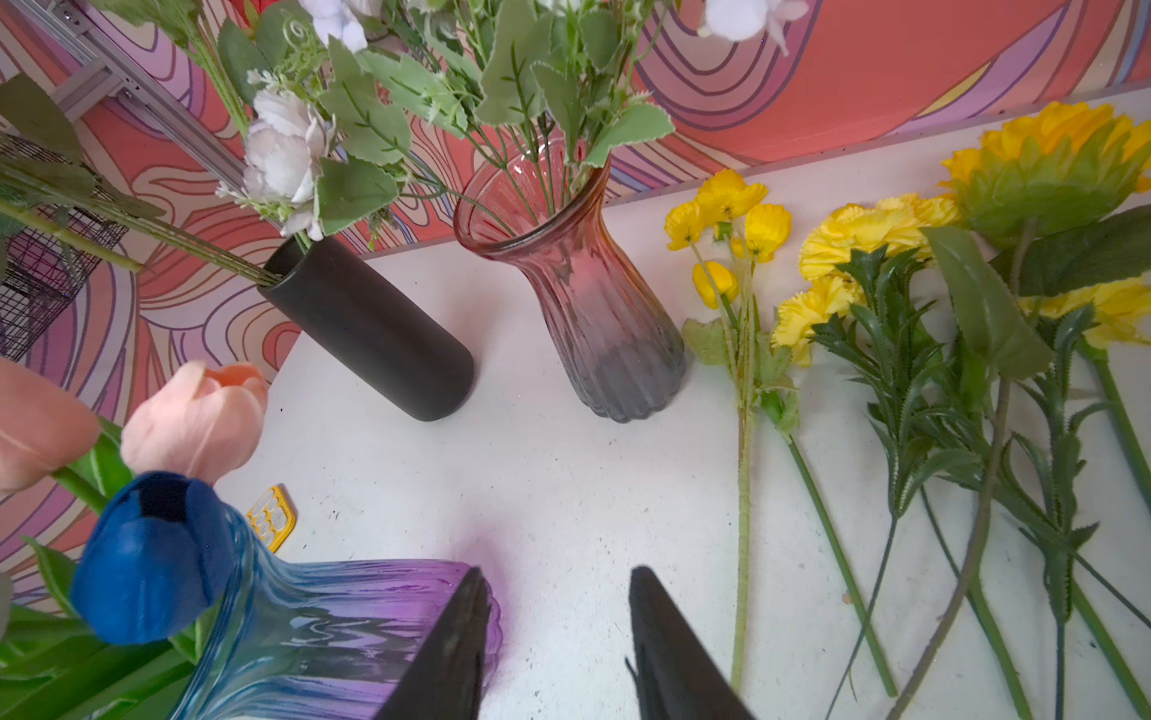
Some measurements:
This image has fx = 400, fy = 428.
Would pushing the stem at column 797, row 456 toward the blue tulip at column 153, row 568 send it rightward in this image?
no
If a loop walks image rows from top to bottom, which of the blue tulip at column 153, row 568 or the black vase at column 333, row 296 does it hit first?
the black vase
Which vertical edge of the frame is the closest one to the stem at column 797, row 456, right or left?
right
Does a tool sliding straight from the purple vase at column 613, row 331 to the black vase at column 333, row 296 move toward the image's left edge?
yes
A sideways reach starts at the purple vase at column 613, row 331 and ends at the blue tulip at column 153, row 568. Which image direction is that, left or right?
left
Compared with the stem at column 797, row 456, does the black vase at column 333, row 296 have more room between it and the photo's top edge?
no
